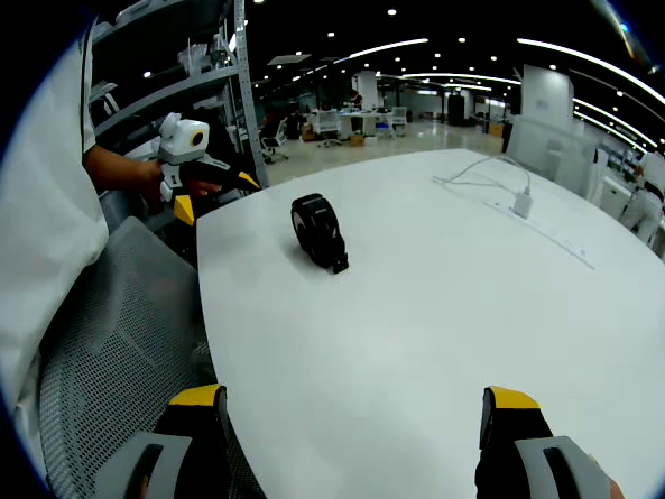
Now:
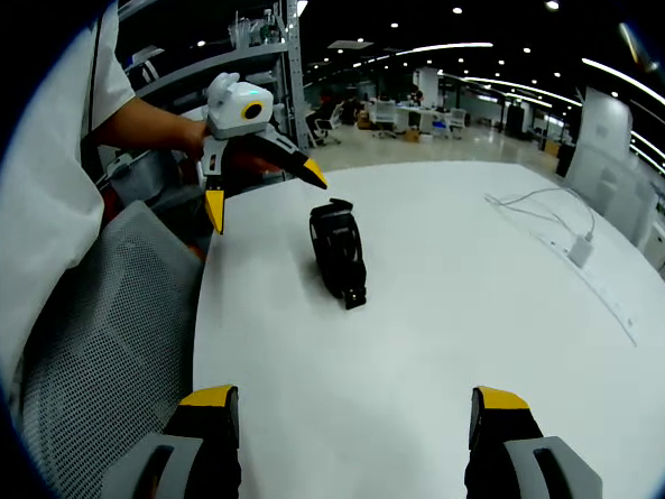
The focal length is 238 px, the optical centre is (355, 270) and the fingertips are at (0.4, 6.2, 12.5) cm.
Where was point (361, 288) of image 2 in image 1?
[343, 255]
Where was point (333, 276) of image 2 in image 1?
[318, 250]
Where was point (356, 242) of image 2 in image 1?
[334, 220]
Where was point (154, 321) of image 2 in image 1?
[160, 322]
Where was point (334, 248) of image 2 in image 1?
[318, 226]
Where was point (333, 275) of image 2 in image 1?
[318, 249]
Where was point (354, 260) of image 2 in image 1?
[334, 236]
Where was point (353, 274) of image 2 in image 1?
[335, 246]
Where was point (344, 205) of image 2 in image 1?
[317, 195]
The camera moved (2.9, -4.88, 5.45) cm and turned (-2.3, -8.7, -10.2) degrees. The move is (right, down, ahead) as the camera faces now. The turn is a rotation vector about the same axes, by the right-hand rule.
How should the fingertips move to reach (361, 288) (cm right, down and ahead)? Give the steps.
In image 1: (343, 255)
Lens distortion: small
Corrected for the turn = (343, 255) rotated by (2.3, 8.7, 10.2) degrees = (383, 247)
Shift in y = 247 − 288 = -41 px
Pixels from centre = 247 − 270 = -23 px
Depth = (focal length × move down − pixels from centre × move ahead) ÷ shift = (238 × (-4.88) − (-23) × 5.45) ÷ (-41) = (-1161.44 − (-125.35)) ÷ (-41) = -1036.09 ÷ (-41) = 25.3 cm
Right of the camera = (x − centre x) × depth ÷ focal length = (361 − 355) × 25.3 ÷ 238 = 0.6 cm
Down from the camera = (y − centre y) × depth ÷ focal length = (288 − 270) × 25.3 ÷ 238 = 1.9 cm
Offset = (right, down, depth) − fingertips = (0.6, 1.9, 25.3) − (0.4, 6.2, 12.5) = (0.2, -4.3, 12.8) cm
Between the fingers? no
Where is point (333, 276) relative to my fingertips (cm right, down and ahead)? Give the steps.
In image 1: (318, 250)
Lens distortion: small
Corrected for the turn = (318, 250) rotated by (2.3, 8.7, 10.2) degrees = (359, 238)
Shift in y = 238 − 276 = -38 px
Pixels from centre = 238 − 270 = -32 px
Depth = (focal length × move down − pixels from centre × move ahead) ÷ shift = (238 × (-4.88) − (-32) × 5.45) ÷ (-38) = (-1161.44 − (-174.4)) ÷ (-38) = -987.04 ÷ (-38) = 26.0 cm
Right of the camera = (x − centre x) × depth ÷ focal length = (333 − 355) × 26.0 ÷ 238 = -2.4 cm
Down from the camera = (y − centre y) × depth ÷ focal length = (276 − 270) × 26.0 ÷ 238 = 0.7 cm
Offset = (right, down, depth) − fingertips = (-2.4, 0.7, 26.0) − (0.4, 6.2, 12.5) = (-2.8, -5.5, 13.5) cm
Between the fingers? no
